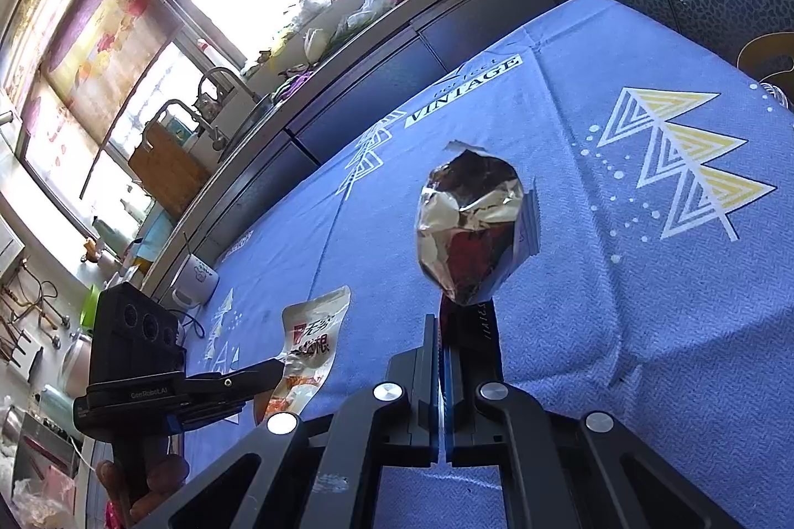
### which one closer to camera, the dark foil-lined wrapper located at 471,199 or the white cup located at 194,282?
The dark foil-lined wrapper

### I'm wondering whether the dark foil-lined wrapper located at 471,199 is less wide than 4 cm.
Yep

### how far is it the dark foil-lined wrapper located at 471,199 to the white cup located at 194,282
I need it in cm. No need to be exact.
71 cm

